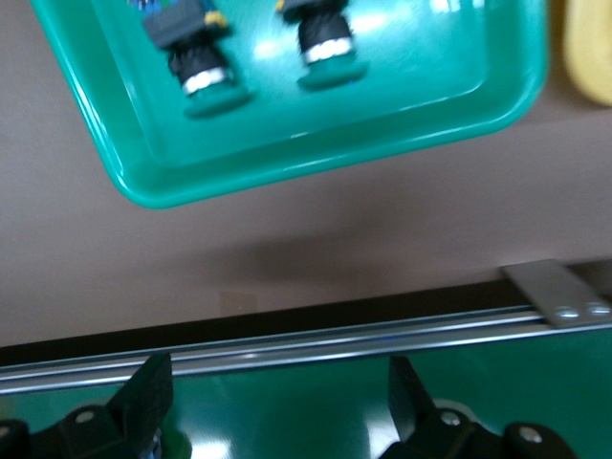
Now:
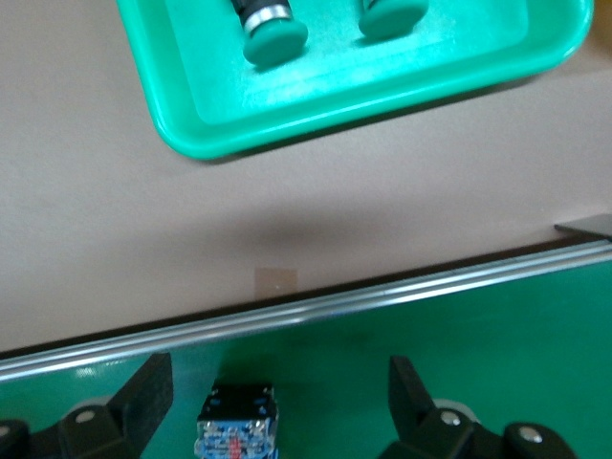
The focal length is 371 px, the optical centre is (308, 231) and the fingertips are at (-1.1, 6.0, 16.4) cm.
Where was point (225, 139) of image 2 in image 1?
[178, 191]
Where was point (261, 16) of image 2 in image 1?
[198, 81]
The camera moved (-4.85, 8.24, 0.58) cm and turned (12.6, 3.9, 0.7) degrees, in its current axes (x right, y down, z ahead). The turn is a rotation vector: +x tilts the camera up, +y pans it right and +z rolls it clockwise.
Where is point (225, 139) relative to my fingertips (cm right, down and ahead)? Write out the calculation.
In image 1: (178, 191)
Lens distortion: small
Corrected for the turn = (178, 191) rotated by (-12.6, -3.9, -0.7) degrees = (149, 275)
Disparity in y = 275 - 139 = 136 px
Pixels from centre = 275 - 231 = 44 px
Depth = (focal length * move down - pixels from centre * move ahead) / disparity = (371 * 8.24 - 44 * 0.58) / 136 = (3057.04 - 25.52) / 136 = 3031.52 / 136 = 22.3 cm
Right of the camera = (x - centre x) * depth / focal length = (225 - 308) * 22.3 / 371 = -5.0 cm
Down from the camera = (y - centre y) * depth / focal length = (139 - 231) * 22.3 / 371 = -5.5 cm
Offset = (right, down, depth) - fingertips = (-5.0, -5.5, 22.3) - (-1.1, 6.0, 16.4) = (-3.9, -11.5, 5.9) cm
Between the fingers? no
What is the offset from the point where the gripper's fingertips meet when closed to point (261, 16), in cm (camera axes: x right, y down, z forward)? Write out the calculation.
In image 1: (198, 81)
Lens distortion: small
Corrected for the turn = (198, 81) rotated by (-12.6, -3.9, -0.7) degrees = (176, 169)
Disparity in y = 169 - 16 = 153 px
Pixels from centre = 169 - 231 = -62 px
Depth = (focal length * move down - pixels from centre * move ahead) / disparity = (371 * 8.24 - (-62) * 0.58) / 153 = (3057.04 - (-35.96)) / 153 = 3093 / 153 = 20.2 cm
Right of the camera = (x - centre x) * depth / focal length = (261 - 308) * 20.2 / 371 = -2.6 cm
Down from the camera = (y - centre y) * depth / focal length = (16 - 231) * 20.2 / 371 = -11.7 cm
Offset = (right, down, depth) - fingertips = (-2.6, -11.7, 20.2) - (-1.1, 6.0, 16.4) = (-1.5, -17.7, 3.8) cm
Between the fingers? no
